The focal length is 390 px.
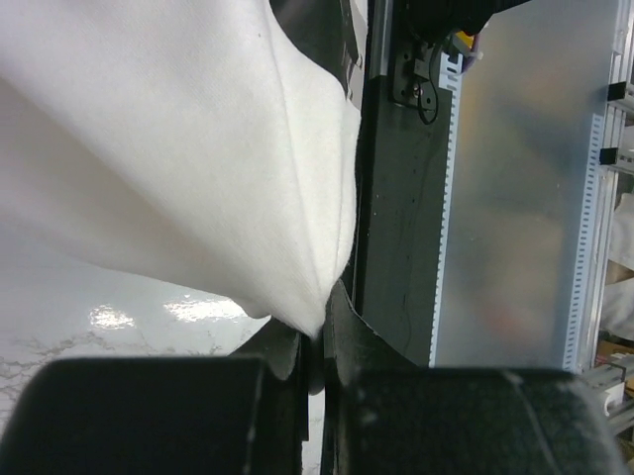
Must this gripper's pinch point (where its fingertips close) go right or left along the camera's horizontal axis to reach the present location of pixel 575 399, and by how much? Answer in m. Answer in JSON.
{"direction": "right", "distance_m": 0.023}

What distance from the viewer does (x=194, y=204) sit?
98mm

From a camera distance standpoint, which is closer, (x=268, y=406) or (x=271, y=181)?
(x=268, y=406)

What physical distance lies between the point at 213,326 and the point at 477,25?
0.38m

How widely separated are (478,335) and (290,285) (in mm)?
526

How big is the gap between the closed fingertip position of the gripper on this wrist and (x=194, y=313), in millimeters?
230

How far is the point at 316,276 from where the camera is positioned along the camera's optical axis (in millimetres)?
102

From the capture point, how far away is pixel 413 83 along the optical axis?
435mm

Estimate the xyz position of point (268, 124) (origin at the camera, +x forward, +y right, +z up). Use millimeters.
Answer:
(94, -13, 28)

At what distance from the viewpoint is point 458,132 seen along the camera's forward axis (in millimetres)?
490

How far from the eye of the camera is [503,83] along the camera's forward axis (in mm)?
529

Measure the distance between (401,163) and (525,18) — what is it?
31.3 centimetres

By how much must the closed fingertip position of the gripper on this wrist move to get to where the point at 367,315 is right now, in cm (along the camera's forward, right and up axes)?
(29.5, 5.2, -6.9)

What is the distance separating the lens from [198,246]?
102mm

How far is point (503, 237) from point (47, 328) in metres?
0.55

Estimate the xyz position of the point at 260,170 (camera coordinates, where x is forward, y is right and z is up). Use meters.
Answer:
(0.096, -0.015, 0.017)

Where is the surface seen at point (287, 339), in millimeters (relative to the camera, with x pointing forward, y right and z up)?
(88, -8, -23)

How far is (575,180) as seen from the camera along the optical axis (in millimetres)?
653

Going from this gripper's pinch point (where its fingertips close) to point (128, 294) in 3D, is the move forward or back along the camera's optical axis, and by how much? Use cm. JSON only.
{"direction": "forward", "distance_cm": 16.5}

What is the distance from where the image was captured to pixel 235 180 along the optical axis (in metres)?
0.10

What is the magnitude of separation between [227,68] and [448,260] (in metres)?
0.46

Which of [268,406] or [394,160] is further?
[394,160]

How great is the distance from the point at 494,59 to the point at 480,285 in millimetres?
308

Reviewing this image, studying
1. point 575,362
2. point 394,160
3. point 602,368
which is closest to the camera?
point 394,160

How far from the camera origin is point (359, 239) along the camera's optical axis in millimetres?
439

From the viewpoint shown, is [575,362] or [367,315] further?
[575,362]

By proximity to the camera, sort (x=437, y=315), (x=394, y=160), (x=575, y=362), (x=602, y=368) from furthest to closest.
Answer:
1. (x=602, y=368)
2. (x=575, y=362)
3. (x=437, y=315)
4. (x=394, y=160)
